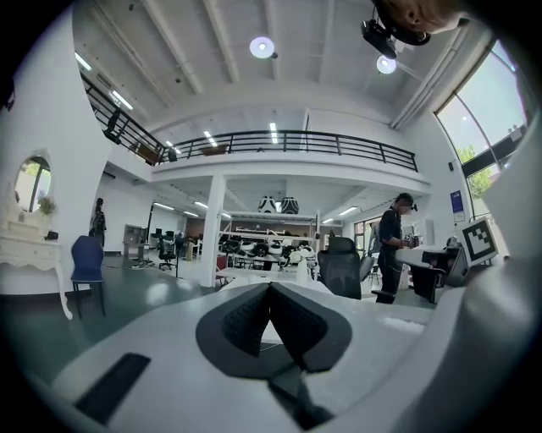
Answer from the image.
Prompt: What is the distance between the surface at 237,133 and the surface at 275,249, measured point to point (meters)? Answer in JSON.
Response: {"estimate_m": 3.01}

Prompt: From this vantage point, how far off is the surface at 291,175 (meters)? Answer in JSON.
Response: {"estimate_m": 2.40}

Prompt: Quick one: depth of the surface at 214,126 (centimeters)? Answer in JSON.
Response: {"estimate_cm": 523}

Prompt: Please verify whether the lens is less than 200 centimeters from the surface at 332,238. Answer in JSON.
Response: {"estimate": true}

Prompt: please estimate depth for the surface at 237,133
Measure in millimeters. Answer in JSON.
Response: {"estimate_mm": 2926}

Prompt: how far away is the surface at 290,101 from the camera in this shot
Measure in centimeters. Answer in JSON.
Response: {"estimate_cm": 298}

